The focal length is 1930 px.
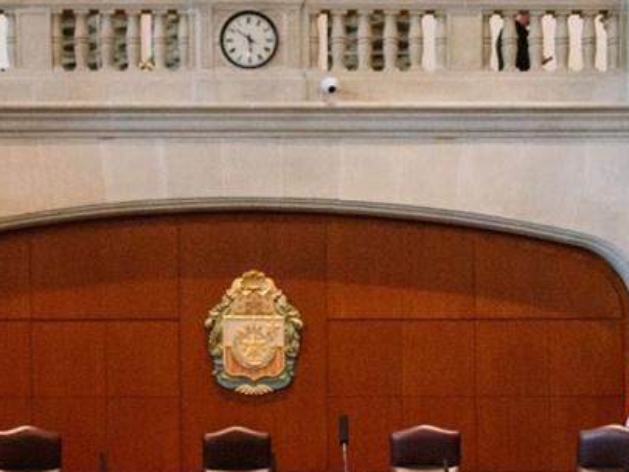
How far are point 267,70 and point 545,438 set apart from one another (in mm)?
3237

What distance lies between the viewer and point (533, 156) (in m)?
13.6

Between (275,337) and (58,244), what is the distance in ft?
5.47

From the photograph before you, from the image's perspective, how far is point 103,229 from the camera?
44.7ft

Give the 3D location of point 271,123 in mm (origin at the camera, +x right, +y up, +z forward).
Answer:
(-304, 787, 13503)

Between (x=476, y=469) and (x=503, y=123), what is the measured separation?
2.44 m

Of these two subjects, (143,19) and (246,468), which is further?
(143,19)

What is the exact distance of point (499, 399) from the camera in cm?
1360

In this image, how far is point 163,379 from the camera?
13.5m

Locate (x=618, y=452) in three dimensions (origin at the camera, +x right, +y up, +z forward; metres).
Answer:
(1.94, -1.38, 12.31)

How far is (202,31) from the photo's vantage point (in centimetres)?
1349

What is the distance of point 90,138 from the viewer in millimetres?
13481

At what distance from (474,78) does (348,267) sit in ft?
5.25

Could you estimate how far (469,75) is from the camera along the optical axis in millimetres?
13608

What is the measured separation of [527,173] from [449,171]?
547 millimetres

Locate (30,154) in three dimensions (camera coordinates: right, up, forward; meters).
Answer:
(-1.99, 0.57, 13.46)

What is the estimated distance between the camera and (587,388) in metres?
13.6

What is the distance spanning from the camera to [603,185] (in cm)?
1362

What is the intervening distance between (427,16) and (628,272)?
236cm
